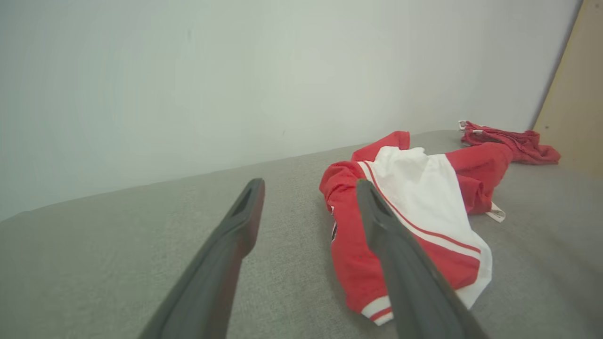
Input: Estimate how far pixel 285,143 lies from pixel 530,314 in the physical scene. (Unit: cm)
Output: Approximately 58.4 cm.
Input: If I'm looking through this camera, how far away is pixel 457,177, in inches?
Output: Approximately 10.8 in.
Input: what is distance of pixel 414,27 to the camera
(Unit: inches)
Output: Approximately 25.5 in.
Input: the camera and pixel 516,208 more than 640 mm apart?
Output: Nope.
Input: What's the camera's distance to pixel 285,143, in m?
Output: Approximately 0.667 m.
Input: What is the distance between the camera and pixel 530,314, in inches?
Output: Approximately 7.8 in.
